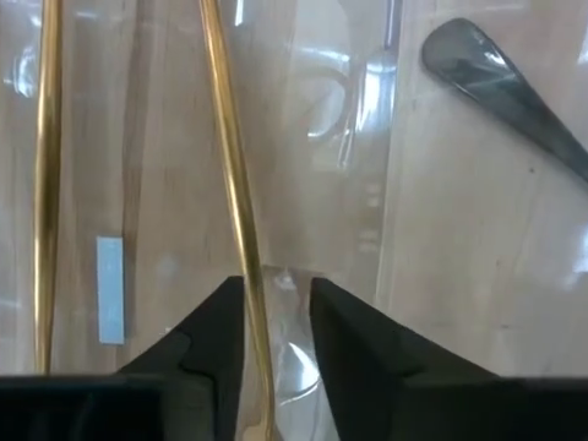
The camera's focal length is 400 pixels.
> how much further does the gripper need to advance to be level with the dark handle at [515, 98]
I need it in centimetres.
3.3 cm
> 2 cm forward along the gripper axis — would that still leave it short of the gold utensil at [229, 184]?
Yes
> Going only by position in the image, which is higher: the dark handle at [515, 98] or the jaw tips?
The dark handle at [515, 98]
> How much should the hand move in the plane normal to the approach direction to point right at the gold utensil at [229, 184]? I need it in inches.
Left 0.6 in / up 0.9 in
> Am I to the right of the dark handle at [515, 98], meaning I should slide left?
No
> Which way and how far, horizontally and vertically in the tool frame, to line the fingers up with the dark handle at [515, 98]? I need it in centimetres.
Right 7.6 cm / up 5.0 cm
